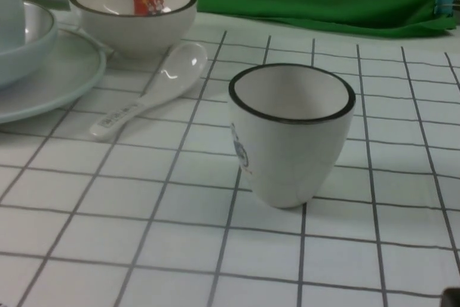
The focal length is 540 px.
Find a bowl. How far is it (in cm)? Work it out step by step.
Position in the image: (131, 27)
Edge pixels: (79, 17), (195, 17)
Size in pixels = 195 - 79 = 116 px
Actual size ≈ 9.8 cm
Depth = focal length * actual size / size in pixels = 540 * 9.8 / 116 = 45.6 cm
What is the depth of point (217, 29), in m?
0.58
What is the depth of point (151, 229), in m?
0.33
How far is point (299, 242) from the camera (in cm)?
33.2
